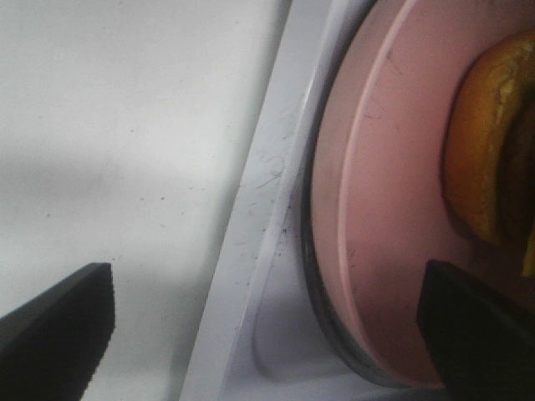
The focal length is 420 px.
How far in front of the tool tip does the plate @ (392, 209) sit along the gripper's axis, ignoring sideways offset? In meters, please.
It's 0.080 meters.
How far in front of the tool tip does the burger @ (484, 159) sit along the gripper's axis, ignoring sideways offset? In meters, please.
It's 0.080 meters.
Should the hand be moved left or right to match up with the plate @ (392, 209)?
I'd say right.
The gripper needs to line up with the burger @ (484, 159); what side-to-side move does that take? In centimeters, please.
Estimate: 10.1 centimeters right.
